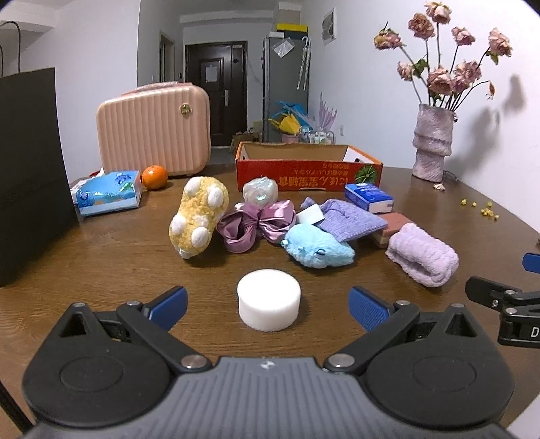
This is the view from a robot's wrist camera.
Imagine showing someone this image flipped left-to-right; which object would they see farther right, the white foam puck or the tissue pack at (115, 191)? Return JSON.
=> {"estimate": "the tissue pack"}
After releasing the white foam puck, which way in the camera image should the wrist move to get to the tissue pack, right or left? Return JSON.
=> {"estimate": "left"}
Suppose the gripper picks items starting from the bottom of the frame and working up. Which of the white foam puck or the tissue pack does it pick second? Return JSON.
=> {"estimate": "the tissue pack"}
